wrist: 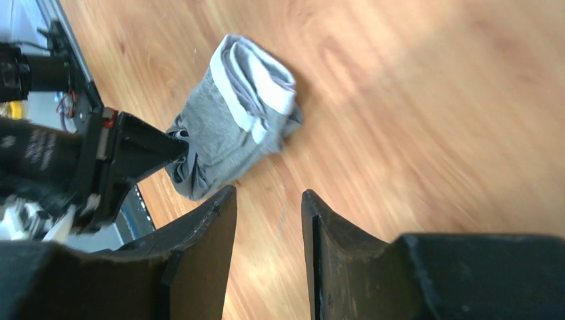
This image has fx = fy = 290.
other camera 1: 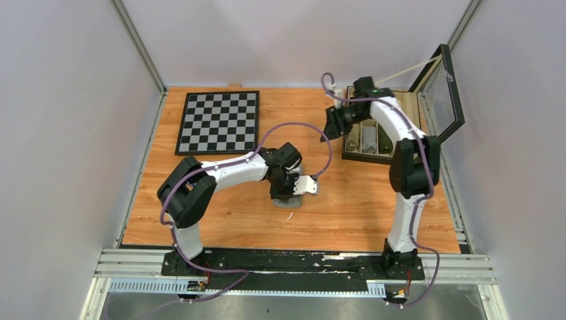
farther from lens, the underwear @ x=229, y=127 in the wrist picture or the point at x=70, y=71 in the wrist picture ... point at x=70, y=71 in the wrist picture
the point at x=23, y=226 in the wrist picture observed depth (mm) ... 873
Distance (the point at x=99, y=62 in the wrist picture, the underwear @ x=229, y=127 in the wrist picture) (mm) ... 314
